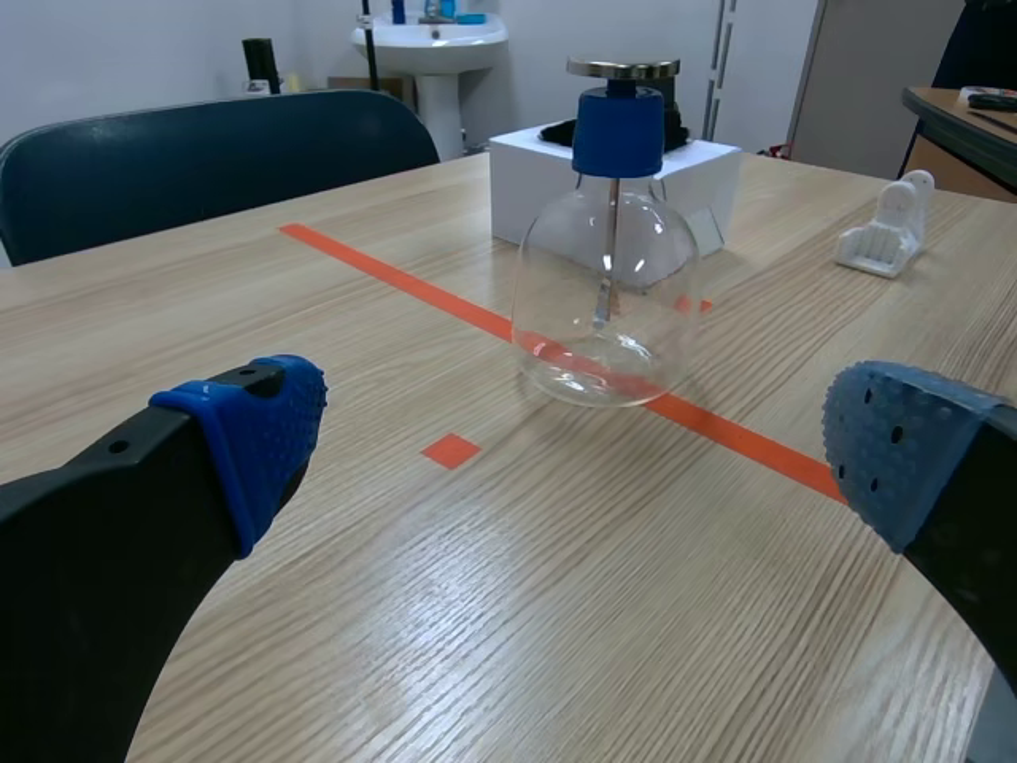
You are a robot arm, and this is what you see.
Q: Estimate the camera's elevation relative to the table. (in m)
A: 0.183 metres.
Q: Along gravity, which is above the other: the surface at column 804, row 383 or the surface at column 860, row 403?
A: The surface at column 860, row 403.
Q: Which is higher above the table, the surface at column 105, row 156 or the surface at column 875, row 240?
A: The surface at column 105, row 156.
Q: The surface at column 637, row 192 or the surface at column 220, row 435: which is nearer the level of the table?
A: The surface at column 637, row 192.
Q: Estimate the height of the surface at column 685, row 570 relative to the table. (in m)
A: 0.000 metres.
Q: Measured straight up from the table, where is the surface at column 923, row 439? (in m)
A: 0.132 metres.
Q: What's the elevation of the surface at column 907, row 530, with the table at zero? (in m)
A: 0.118 metres.
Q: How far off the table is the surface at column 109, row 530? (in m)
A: 0.133 metres.
